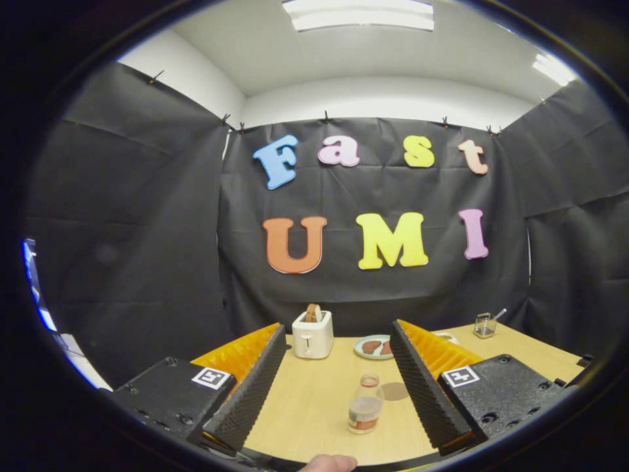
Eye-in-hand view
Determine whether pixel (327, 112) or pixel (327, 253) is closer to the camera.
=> Pixel (327, 253)
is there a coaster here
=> Yes
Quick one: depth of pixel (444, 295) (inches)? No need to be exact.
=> Around 34 inches
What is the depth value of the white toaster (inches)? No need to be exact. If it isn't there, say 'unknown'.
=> Around 26 inches
